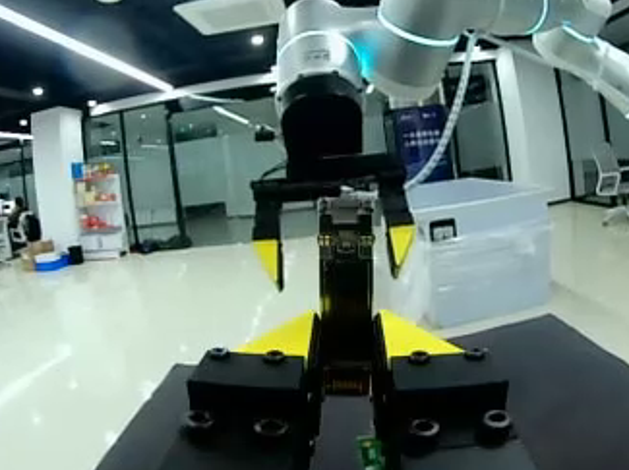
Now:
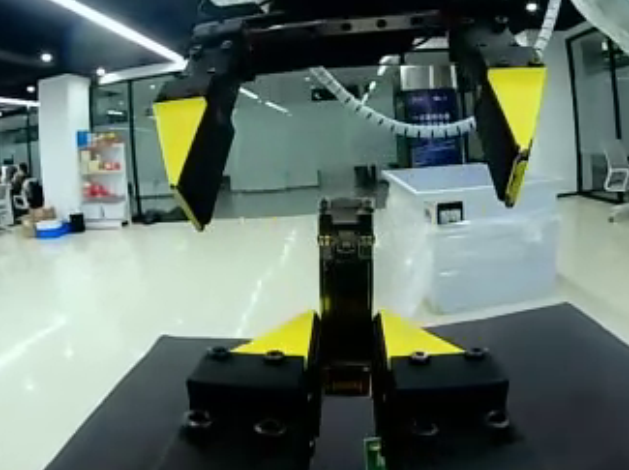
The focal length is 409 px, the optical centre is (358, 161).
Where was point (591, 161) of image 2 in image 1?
[582, 167]
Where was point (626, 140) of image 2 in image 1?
[615, 143]
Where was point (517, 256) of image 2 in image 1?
[511, 267]
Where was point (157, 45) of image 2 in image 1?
[146, 75]
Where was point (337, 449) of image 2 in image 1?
[338, 450]
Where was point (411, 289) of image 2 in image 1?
[409, 305]
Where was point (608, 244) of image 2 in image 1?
[604, 248]
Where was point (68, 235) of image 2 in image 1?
[67, 266]
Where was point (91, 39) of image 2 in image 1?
[82, 72]
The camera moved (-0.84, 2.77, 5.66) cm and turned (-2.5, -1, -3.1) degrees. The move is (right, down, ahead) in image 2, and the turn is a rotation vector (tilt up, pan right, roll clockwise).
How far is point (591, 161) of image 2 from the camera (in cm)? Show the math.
Same point in image 1: (582, 167)
Lens distortion: too large to triangulate
Estimated depth ≈ 489.6 cm
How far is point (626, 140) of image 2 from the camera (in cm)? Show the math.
Same point in image 1: (615, 143)
Lens distortion: too large to triangulate
Estimated depth ≈ 423.4 cm
